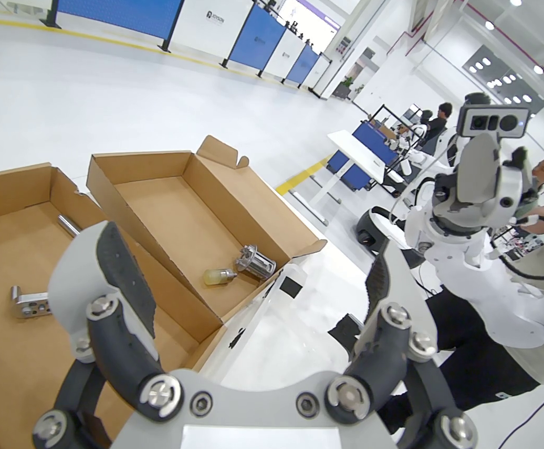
need distance pixel (154, 96) to pixel (245, 267)
Give it in m. Leave out the unit.
2.330
Which is nearer in depth, pixel (110, 6) or pixel (88, 148)?
pixel (88, 148)
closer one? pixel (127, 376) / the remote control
Not in this picture.
Locate a yellowish capsule and estimate the distance from the camera (m).
(218, 275), 0.403 m
Locate the finned cylinder with one point.
(254, 261)
